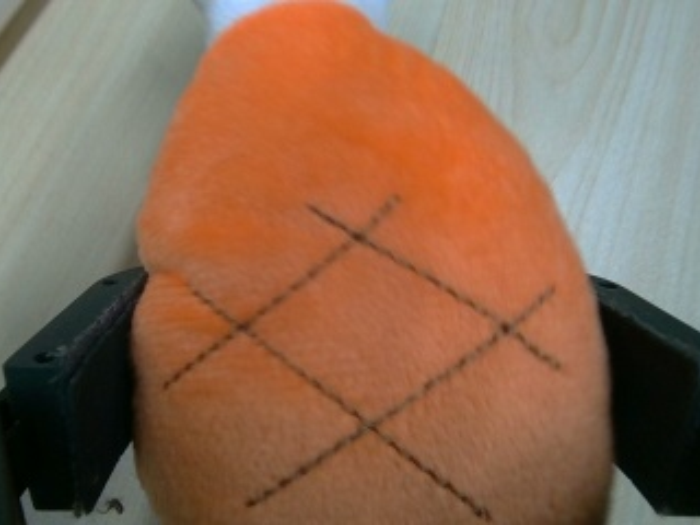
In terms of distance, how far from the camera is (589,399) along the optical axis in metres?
0.068

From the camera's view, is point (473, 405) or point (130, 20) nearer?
point (473, 405)

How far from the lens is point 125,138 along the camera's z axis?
0.121 metres

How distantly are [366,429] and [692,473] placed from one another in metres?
0.046

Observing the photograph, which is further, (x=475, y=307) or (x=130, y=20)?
(x=130, y=20)

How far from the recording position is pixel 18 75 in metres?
0.123

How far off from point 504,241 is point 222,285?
0.041 meters

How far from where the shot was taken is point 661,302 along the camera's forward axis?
124 millimetres

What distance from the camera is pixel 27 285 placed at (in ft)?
0.352

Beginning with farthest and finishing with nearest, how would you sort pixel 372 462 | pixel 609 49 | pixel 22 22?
pixel 609 49 > pixel 22 22 > pixel 372 462

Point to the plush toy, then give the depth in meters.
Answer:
(359, 327), 0.065 meters

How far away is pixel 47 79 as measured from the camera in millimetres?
123

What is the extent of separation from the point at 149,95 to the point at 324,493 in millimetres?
112

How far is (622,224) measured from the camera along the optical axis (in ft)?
0.423

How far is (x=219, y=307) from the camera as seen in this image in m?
0.068

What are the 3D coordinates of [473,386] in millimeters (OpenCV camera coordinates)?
(16, 16, 63)

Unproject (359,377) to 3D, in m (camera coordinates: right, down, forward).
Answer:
(0.001, 0.015, 0.063)
